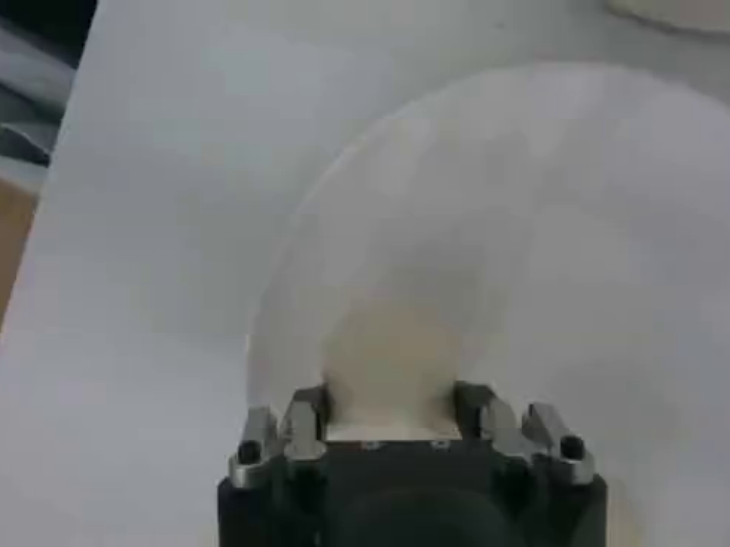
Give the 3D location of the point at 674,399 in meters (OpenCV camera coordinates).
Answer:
(0.159, 0.064, 0.243)

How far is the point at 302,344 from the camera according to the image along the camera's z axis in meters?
0.244

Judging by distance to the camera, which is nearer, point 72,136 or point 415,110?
point 415,110

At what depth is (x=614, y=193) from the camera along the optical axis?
24.4cm

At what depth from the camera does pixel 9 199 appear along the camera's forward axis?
1.052 metres

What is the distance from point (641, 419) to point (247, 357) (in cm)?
20.3

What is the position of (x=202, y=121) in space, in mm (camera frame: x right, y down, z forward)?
(-88, -83, 265)

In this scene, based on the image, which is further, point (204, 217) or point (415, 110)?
point (204, 217)

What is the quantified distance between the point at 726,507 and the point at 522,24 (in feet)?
0.895

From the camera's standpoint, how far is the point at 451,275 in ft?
0.821

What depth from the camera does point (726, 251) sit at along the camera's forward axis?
241 mm

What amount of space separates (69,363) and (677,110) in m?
0.337

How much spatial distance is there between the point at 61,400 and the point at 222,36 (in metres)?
0.216

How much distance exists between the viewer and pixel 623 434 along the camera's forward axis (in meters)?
0.244

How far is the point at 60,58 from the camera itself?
744 millimetres

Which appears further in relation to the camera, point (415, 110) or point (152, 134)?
point (152, 134)

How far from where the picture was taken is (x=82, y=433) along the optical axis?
25.8cm
